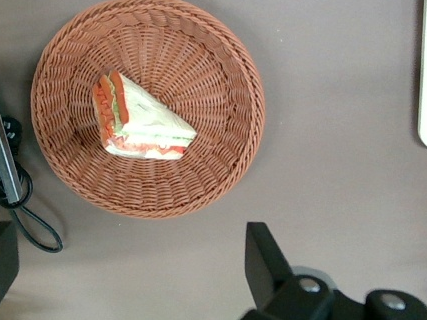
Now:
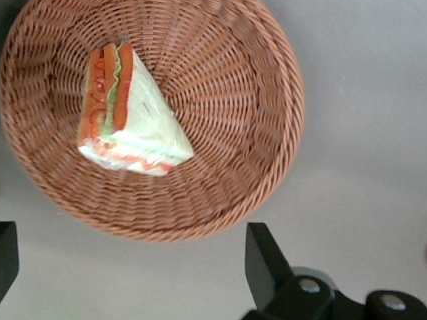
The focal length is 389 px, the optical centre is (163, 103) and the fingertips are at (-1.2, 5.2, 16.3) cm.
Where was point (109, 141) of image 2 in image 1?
[122, 134]
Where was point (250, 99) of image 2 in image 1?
[218, 74]
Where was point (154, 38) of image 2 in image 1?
[131, 59]
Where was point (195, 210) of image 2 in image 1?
[215, 173]
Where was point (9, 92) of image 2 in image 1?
[46, 139]
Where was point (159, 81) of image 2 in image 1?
[147, 88]
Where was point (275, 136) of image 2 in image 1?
[245, 92]
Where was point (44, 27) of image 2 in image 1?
[53, 83]
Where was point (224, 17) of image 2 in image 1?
[172, 24]
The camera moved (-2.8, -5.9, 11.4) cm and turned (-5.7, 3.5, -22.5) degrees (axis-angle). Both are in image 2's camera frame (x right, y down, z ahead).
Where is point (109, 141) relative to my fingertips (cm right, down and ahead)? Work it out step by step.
Same point in image 1: (122, 134)
Lens distortion: small
Without the rotation = (122, 134) rotated by (5.7, -3.5, 22.5) degrees = (97, 73)
Disparity in y = 73 - 141 = -68 px
Pixels from centre = 73 - 103 = -30 px
Depth = (focal length · move down - pixels from centre · move ahead) / disparity = (389 · (-5.9) - (-30) · 11.4) / (-68) = (-2295.1 - (-342)) / (-68) = -1953.1 / (-68) = 28.7 cm
Right of the camera = (x - centre x) · depth / focal length = (109 - 163) · 28.7 / 389 = -4.0 cm
Down from the camera = (y - centre y) · depth / focal length = (141 - 103) · 28.7 / 389 = 2.8 cm
Offset = (right, down, depth) - fingertips = (-4.0, 2.8, 28.7) - (-1.2, 5.2, 16.3) = (-2.8, -2.4, 12.4) cm
If I closed now, would that point be between the fingertips? no
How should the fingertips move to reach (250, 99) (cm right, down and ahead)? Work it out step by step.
Same point in image 1: (218, 74)
Lens distortion: small
Without the rotation = (218, 74) rotated by (5.7, -3.5, 22.5) degrees = (209, 55)
Disparity in y = 55 - 99 = -44 px
Pixels from centre = 55 - 103 = -48 px
Depth = (focal length · move down - pixels from centre · move ahead) / disparity = (389 · (-5.9) - (-48) · 11.4) / (-44) = (-2295.1 - (-547.2)) / (-44) = -1747.9 / (-44) = 39.7 cm
Right of the camera = (x - centre x) · depth / focal length = (250 - 163) · 39.7 / 389 = 8.9 cm
Down from the camera = (y - centre y) · depth / focal length = (99 - 103) · 39.7 / 389 = -0.4 cm
Offset = (right, down, depth) - fingertips = (8.9, -0.4, 39.7) - (-1.2, 5.2, 16.3) = (10.1, -5.6, 23.4) cm
If I closed now, would that point be between the fingertips? no
